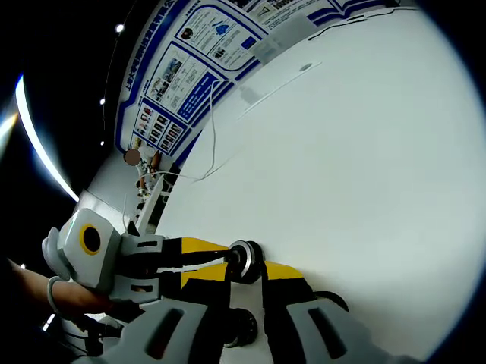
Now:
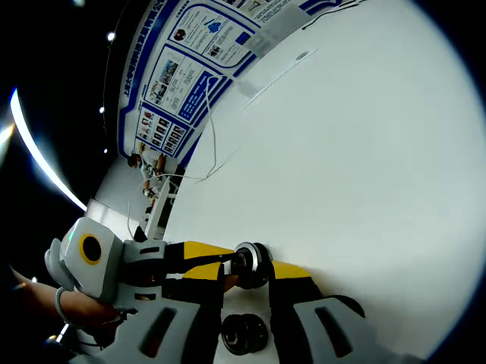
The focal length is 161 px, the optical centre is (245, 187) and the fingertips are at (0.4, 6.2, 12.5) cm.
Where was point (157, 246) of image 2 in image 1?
[155, 240]
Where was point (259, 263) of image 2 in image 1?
[252, 261]
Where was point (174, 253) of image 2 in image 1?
[171, 248]
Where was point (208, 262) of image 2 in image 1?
[207, 259]
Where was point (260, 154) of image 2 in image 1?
[259, 160]
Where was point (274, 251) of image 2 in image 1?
[267, 250]
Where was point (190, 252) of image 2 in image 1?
[188, 247]
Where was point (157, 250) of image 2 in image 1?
[155, 244]
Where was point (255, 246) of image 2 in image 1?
[249, 244]
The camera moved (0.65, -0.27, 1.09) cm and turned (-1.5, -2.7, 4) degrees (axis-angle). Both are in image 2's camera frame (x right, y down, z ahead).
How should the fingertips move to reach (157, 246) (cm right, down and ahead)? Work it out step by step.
In image 1: (155, 240)
Lens distortion: too large to triangulate
Depth ≈ 14.2 cm
Right of the camera ≈ -9.2 cm
Down from the camera ≈ 6.1 cm
Offset = (right, down, depth) - fingertips = (-9.2, 6.1, 14.2) - (0.4, 6.2, 12.5) = (-9.6, -0.1, 1.7) cm
Between the fingers? no
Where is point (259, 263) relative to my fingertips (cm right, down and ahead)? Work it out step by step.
In image 1: (252, 261)
Lens distortion: small
With the camera's turn undone = (252, 261) rotated by (1.5, 2.7, -4) degrees = (264, 255)
Parallax in y = 255 - 263 = -8 px, too small to triangulate
Depth ≈ 11.8 cm
Right of the camera ≈ 1.1 cm
Down from the camera ≈ 6.0 cm
Offset = (right, down, depth) - fingertips = (1.1, 6.0, 11.8) - (0.4, 6.2, 12.5) = (0.7, -0.2, -0.7) cm
Between the fingers? yes
